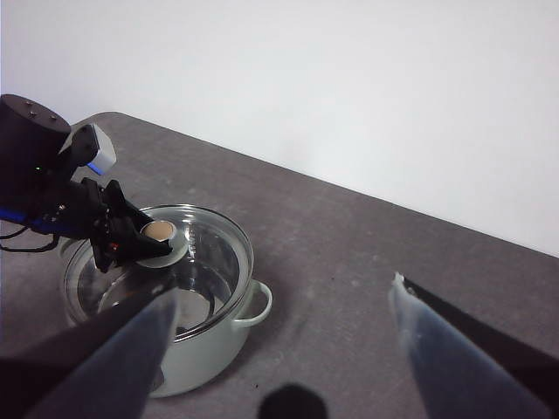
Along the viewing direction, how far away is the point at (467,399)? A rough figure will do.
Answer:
88 millimeters.
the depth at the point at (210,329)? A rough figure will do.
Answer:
460 millimeters.
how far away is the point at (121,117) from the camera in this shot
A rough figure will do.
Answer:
1071 millimeters.
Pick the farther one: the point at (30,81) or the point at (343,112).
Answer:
The point at (30,81).
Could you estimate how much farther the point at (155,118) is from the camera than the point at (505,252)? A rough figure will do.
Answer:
238 millimeters.
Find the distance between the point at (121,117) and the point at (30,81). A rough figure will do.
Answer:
323 millimeters.
